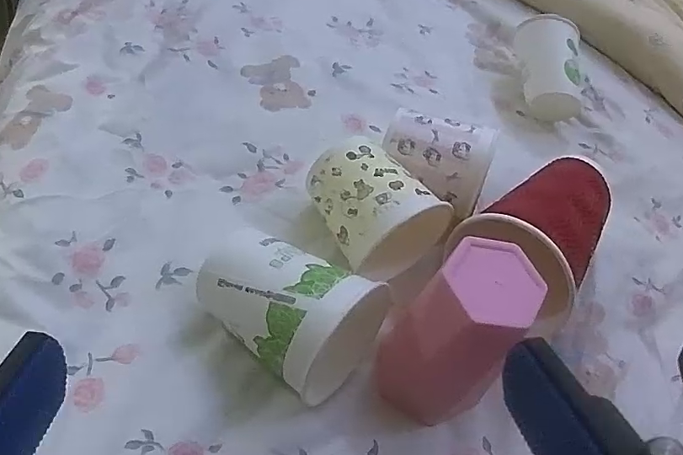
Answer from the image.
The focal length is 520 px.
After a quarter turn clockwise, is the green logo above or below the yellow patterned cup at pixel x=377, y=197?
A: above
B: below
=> B: below
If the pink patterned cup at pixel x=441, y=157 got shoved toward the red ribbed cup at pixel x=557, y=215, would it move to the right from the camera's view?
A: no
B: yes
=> B: yes
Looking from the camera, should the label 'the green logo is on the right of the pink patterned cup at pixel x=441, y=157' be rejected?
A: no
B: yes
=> A: no
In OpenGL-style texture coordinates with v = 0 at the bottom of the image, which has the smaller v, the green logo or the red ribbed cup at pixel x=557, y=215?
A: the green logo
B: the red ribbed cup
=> B: the red ribbed cup
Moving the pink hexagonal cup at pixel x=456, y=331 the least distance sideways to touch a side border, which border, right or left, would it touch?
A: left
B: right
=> B: right
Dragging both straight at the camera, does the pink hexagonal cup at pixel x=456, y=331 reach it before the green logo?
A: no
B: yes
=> B: yes
